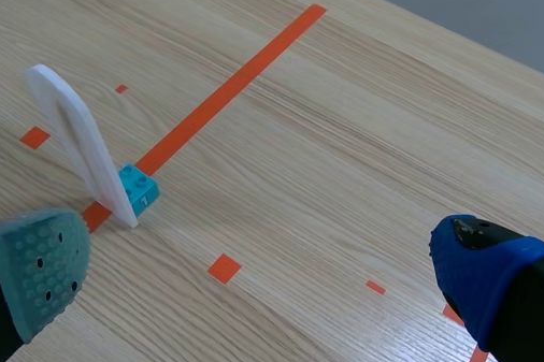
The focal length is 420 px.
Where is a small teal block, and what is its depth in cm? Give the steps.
Position in the image: (140, 187)
Edges: (132, 165), (148, 206)
Apparent size = √((148 − 132)² + (206 − 165)²) = 44 px
True size ≈ 3.6 cm
Distance = focal length × true size / apparent size = 420 × 3.6 / 44 = 34.4 cm
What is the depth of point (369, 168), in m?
0.39
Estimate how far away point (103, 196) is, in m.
0.32
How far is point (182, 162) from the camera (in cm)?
37.3
